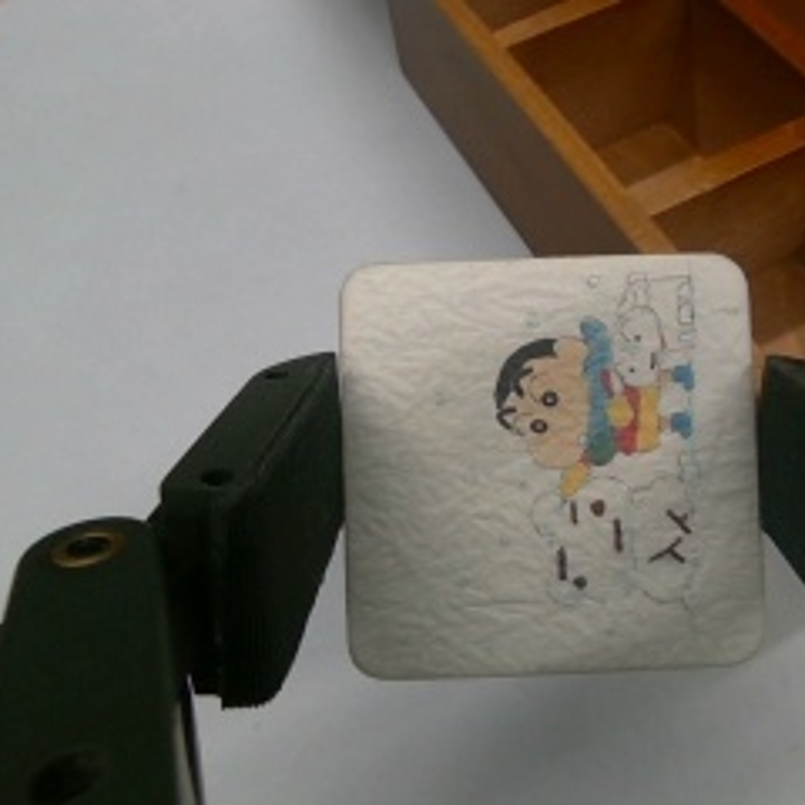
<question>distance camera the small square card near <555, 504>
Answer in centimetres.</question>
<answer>about 9.2 centimeters</answer>
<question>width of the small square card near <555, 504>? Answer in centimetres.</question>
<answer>about 5.2 centimeters</answer>
